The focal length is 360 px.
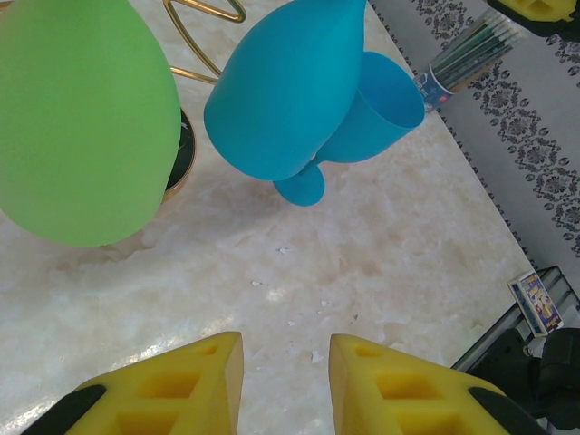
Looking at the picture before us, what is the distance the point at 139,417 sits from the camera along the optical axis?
58 mm

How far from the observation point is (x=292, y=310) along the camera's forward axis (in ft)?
1.218

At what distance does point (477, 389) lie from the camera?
6.3cm

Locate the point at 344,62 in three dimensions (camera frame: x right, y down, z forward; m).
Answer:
(0.032, -0.083, 0.185)

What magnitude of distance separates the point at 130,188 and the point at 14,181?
39mm

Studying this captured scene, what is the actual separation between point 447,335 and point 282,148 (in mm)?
373

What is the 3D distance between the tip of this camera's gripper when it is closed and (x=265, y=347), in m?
0.265

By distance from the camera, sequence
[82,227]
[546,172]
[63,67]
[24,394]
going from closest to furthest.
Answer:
[63,67]
[82,227]
[24,394]
[546,172]

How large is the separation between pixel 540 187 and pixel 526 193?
0.083ft

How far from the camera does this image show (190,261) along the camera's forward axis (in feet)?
1.126

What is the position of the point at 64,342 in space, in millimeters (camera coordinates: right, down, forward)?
(-170, 94, 274)

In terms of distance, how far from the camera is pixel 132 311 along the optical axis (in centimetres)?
30.4

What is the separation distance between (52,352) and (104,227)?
169 millimetres

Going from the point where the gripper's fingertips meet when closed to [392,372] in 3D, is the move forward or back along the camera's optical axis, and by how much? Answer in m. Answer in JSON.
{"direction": "back", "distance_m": 0.024}

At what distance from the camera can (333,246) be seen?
428 mm

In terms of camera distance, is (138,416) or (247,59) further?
(247,59)

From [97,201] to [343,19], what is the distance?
0.463 ft

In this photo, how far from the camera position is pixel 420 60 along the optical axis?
0.727 metres

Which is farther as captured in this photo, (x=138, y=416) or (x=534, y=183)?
(x=534, y=183)

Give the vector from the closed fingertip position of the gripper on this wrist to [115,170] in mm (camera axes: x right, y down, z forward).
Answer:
(-65, -53, 42)

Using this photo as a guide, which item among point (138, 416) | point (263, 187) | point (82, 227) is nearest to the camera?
point (138, 416)

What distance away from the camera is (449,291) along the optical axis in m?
0.489

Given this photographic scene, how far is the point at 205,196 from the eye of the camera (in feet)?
1.237

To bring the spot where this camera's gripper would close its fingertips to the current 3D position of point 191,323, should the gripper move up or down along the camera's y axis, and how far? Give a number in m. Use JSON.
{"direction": "down", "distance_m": 0.058}

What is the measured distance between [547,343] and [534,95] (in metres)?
0.423

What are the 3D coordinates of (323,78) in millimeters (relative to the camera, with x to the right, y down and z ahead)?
(21, -73, 184)
